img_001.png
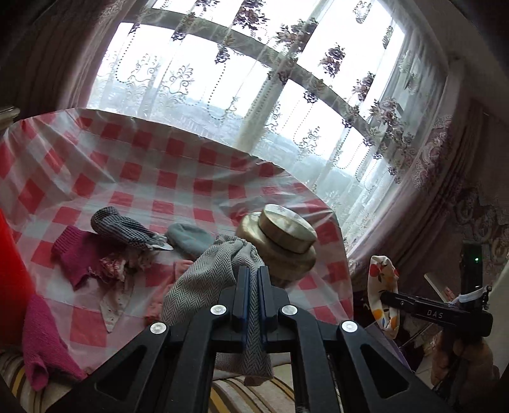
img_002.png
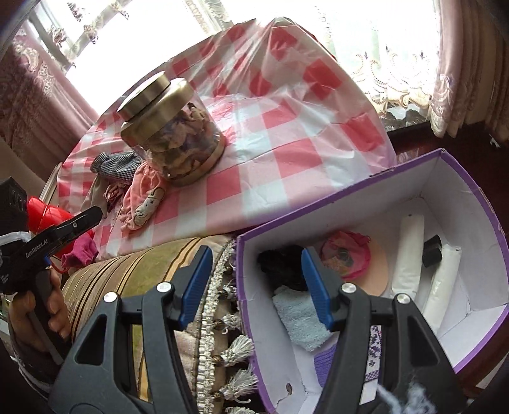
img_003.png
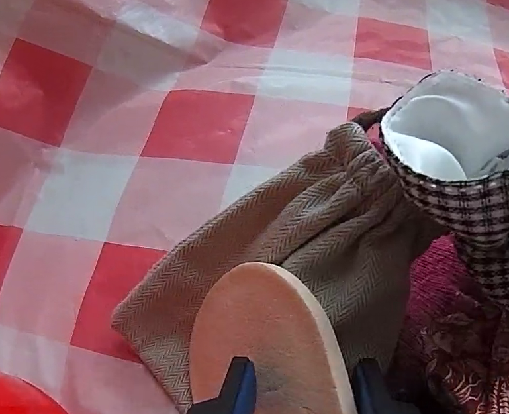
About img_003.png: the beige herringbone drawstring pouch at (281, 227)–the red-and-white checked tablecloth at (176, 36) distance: 0.197 m
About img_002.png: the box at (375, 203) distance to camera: 0.239 m
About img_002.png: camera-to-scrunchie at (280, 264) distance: 0.234 m
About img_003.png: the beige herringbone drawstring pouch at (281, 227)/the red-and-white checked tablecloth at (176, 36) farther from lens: the red-and-white checked tablecloth
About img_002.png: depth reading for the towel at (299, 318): 0.218 m
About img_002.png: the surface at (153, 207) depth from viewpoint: 0.312 m
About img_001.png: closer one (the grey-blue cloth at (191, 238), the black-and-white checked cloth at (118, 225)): the black-and-white checked cloth
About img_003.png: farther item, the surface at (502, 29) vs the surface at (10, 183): the surface at (502, 29)
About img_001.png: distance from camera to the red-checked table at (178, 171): 0.557 m
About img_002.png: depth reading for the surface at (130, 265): 0.198 m
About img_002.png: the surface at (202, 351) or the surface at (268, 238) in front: the surface at (202, 351)
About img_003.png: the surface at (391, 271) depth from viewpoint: 0.115 m
